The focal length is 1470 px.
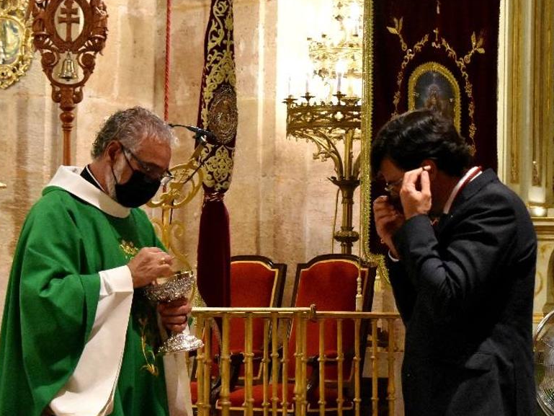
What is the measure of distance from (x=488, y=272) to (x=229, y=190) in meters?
6.58

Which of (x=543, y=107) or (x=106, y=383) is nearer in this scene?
(x=106, y=383)

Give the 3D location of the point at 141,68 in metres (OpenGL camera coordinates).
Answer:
(-0.93, 0.95, -10.14)

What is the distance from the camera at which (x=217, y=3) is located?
804cm

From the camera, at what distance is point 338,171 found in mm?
9696

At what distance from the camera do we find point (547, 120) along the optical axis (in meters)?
9.85

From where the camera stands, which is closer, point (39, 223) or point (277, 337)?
point (39, 223)

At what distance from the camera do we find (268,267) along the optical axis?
9.45m

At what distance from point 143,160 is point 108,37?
508 centimetres

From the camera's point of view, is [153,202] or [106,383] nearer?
[106,383]

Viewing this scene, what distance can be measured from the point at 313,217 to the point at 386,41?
2.39 metres

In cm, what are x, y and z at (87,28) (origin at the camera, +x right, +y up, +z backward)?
(-102, 97, -802)

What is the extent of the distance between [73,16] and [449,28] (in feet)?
7.35

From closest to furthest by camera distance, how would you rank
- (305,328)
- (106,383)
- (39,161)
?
(106,383) → (305,328) → (39,161)

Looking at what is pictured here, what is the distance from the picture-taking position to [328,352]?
878cm

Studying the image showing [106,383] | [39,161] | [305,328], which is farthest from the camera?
[39,161]

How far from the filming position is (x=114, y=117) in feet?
16.3

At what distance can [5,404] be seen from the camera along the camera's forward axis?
4.80 m

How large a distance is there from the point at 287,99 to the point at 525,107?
1570 millimetres

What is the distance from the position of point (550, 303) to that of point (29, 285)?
5239mm

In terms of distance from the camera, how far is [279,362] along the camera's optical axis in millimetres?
9277

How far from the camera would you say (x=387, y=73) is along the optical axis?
7.98 m

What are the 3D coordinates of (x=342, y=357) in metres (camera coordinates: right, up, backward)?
(0.35, -0.80, -7.89)
